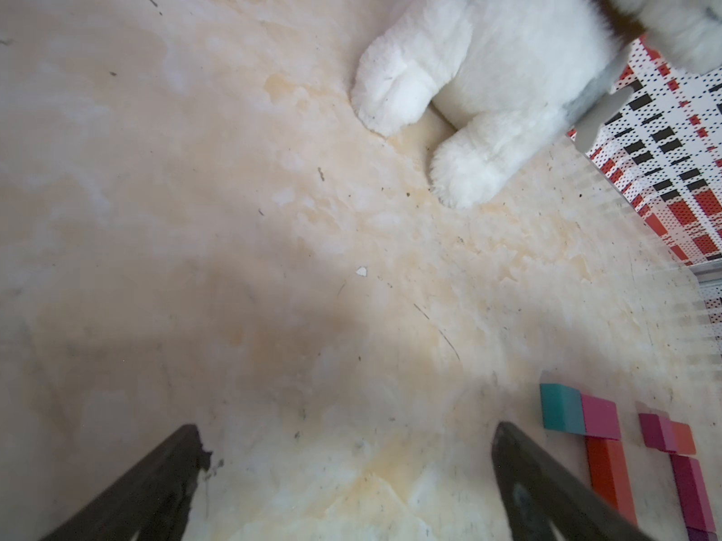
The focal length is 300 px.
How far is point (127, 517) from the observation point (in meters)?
0.063

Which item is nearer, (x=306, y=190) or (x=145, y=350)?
(x=145, y=350)

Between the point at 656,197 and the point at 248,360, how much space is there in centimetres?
77.0

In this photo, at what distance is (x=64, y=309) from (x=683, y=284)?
85.1 centimetres

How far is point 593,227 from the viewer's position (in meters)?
0.403

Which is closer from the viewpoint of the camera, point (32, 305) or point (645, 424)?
point (32, 305)

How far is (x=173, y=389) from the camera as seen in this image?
0.111 m

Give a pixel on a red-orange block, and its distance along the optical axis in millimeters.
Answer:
[610, 472], 244 millimeters

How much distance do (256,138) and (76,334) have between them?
11.2cm

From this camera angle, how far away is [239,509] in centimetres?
11.3

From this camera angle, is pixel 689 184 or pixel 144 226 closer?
pixel 144 226

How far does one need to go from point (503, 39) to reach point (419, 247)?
116mm

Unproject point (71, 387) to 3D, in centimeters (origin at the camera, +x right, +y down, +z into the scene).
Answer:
(-9.5, 3.6, 9.5)

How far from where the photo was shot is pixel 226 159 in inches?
5.69

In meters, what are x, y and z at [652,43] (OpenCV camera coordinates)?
(0.137, -0.100, 0.149)

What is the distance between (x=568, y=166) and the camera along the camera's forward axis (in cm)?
41.0

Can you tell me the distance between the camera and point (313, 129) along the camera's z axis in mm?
180

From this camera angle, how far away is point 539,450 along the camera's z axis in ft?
0.276
